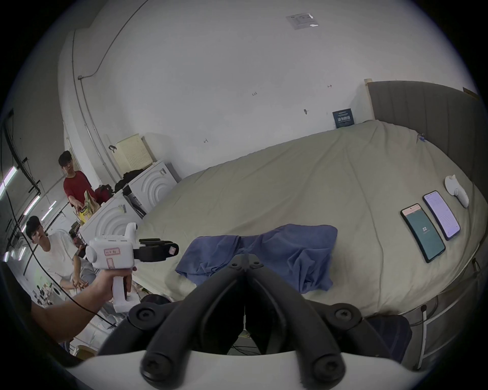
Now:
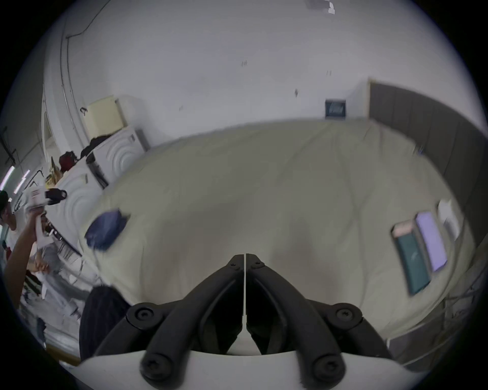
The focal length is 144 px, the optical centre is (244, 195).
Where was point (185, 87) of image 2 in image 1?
[206, 122]
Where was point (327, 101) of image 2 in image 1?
[334, 113]
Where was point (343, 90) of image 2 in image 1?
[345, 98]
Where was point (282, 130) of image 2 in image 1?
[299, 149]
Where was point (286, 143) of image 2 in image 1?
[304, 160]
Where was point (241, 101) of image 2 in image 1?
[259, 128]
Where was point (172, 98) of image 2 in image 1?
[196, 133]
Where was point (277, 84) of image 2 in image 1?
[286, 106]
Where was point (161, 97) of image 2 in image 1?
[185, 133]
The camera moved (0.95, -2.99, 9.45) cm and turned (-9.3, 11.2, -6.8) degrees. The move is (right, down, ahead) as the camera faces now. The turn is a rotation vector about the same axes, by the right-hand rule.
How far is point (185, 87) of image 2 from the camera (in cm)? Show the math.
Same point in image 1: (206, 122)
Lens distortion: too large to triangulate
Depth by eye ≈ 94.4 cm
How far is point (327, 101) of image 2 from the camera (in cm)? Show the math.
Same point in image 1: (334, 113)
Lens distortion: too large to triangulate
Depth by eye ≈ 82.7 cm
